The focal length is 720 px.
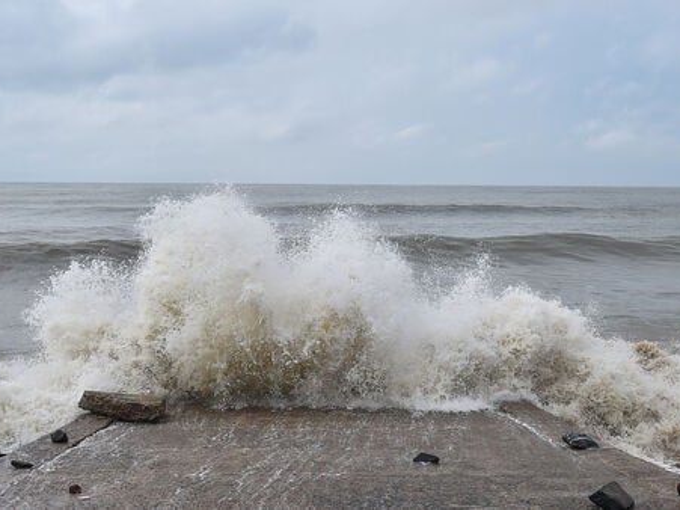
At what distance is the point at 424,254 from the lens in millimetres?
18690

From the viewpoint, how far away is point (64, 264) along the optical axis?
16204mm

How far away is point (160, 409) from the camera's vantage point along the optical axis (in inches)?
208

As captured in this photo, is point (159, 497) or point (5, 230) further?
point (5, 230)

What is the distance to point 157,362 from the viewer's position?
607 cm

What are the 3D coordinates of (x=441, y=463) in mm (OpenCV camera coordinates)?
(618, 1276, 4362)

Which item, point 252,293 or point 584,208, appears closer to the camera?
point 252,293

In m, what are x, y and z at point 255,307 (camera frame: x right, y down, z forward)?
(-0.72, 0.44, 6.10)

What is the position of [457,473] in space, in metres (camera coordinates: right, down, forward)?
(0.69, 1.28, 4.19)

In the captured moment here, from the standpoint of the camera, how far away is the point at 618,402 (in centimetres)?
626

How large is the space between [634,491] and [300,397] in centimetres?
272

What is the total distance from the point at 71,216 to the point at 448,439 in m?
27.4

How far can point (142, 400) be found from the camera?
5.26m

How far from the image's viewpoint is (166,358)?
6061mm

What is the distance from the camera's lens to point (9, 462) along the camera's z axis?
4.30 m

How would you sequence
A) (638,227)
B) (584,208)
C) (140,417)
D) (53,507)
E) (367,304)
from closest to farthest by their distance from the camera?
(53,507) → (140,417) → (367,304) → (638,227) → (584,208)

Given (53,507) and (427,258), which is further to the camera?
(427,258)

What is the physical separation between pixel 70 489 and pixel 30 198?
147 feet

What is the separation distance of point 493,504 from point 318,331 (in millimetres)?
2635

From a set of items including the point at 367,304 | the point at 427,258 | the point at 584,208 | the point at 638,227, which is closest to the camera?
the point at 367,304

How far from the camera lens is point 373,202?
46.9m

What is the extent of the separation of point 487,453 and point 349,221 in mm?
3410

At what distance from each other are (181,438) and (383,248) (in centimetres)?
322
